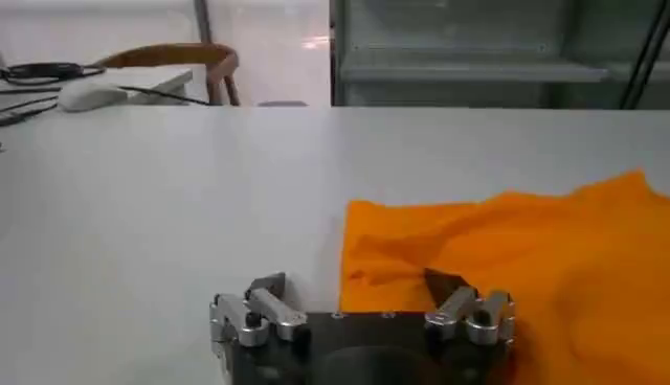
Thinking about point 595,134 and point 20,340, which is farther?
point 595,134

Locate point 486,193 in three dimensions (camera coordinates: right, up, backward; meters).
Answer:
(0.141, 0.004, -0.323)

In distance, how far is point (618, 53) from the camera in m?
1.133

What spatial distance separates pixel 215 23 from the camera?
5.590 feet

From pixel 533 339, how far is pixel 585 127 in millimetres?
410

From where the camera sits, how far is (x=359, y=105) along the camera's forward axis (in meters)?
1.601

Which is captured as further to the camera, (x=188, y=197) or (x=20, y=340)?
(x=188, y=197)

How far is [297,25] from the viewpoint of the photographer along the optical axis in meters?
1.674

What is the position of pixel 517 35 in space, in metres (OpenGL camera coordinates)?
(0.758, 0.676, -1.430)

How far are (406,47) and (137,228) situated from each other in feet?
4.734

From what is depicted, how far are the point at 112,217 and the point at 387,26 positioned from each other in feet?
4.672

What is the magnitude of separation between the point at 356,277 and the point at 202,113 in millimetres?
447

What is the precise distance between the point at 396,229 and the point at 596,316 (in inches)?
5.15

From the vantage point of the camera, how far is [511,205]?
0.899 feet

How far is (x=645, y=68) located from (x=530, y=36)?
493mm

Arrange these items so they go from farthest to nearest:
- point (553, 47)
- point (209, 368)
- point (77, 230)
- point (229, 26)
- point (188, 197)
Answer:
point (229, 26)
point (553, 47)
point (188, 197)
point (77, 230)
point (209, 368)

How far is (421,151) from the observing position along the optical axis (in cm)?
41.0

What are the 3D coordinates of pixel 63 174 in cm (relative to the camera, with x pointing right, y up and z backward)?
(-29.9, 2.5, -37.5)

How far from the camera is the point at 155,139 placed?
0.458 meters

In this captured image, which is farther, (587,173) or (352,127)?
(352,127)

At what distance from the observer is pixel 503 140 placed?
1.423 feet

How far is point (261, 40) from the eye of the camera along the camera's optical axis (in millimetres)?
1728

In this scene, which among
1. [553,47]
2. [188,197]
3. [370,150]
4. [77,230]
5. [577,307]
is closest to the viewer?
[577,307]
